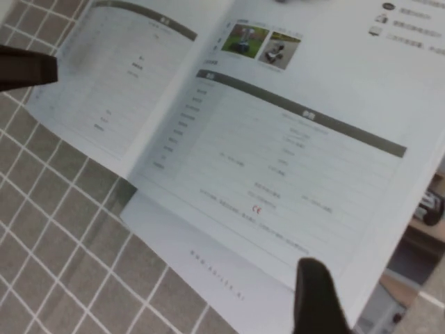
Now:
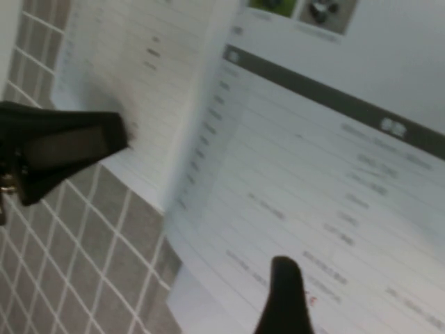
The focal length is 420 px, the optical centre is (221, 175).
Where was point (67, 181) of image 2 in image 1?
[24, 148]
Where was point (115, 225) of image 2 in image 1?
[71, 179]
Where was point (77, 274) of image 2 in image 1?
[23, 221]
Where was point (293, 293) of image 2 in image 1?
on the gripper
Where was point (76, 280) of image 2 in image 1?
[20, 225]
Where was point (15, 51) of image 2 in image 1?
out of view
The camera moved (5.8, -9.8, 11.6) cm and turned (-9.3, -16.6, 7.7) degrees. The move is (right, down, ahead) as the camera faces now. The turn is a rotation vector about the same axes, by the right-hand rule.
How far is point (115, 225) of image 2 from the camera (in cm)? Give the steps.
In image 1: (71, 179)
Lens distortion: small
Corrected for the turn = (71, 179) rotated by (9.3, 16.6, -7.7) degrees = (195, 123)
Disparity in y = 123 - 225 = -102 px
Pixels from centre = 123 - 175 = -52 px
Depth = (focal length × move down - pixels from centre × move ahead) / disparity = (420 × (-9.8) - (-52) × 11.6) / (-102) = (-4116 - (-603.2)) / (-102) = -3512.8 / (-102) = 34.4 cm
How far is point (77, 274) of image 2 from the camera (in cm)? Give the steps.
In image 1: (23, 221)
Lens distortion: small
Corrected for the turn = (23, 221) rotated by (9.3, 16.6, -7.7) degrees = (161, 167)
Disparity in y = 167 - 274 = -107 px
Pixels from centre = 167 - 175 = -8 px
Depth = (focal length × move down - pixels from centre × move ahead) / disparity = (420 × (-9.8) - (-8) × 11.6) / (-107) = (-4116 - (-92.8)) / (-107) = -4023.2 / (-107) = 37.6 cm
